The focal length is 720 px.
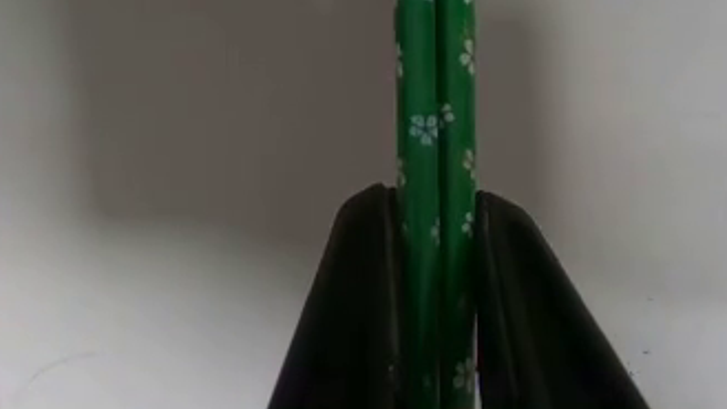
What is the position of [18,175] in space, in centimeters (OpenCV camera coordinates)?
(-7.1, -0.6, 15.0)

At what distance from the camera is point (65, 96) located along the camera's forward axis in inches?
5.86

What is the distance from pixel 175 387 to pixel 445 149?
0.281ft

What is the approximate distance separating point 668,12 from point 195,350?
0.409 feet

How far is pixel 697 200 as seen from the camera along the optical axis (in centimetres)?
15.7

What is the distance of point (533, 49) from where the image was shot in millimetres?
152

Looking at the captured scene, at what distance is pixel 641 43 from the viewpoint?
15.3 centimetres

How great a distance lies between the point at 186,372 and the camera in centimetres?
15.9

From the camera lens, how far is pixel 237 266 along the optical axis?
0.511ft

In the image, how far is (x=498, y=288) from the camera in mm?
102

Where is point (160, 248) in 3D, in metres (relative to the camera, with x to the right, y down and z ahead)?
(-0.043, 0.010, 0.155)

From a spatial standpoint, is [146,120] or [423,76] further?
[146,120]

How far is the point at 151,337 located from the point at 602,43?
0.115 metres

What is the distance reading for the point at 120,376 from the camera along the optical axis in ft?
0.521

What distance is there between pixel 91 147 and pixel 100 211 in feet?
0.044

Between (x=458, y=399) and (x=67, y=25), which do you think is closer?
(x=458, y=399)

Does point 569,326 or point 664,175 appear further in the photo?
point 664,175

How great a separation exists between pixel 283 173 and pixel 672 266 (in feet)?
0.288

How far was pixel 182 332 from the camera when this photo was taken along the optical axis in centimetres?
15.8

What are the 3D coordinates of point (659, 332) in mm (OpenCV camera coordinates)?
(67, 29, 160)

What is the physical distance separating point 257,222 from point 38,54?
0.180 feet
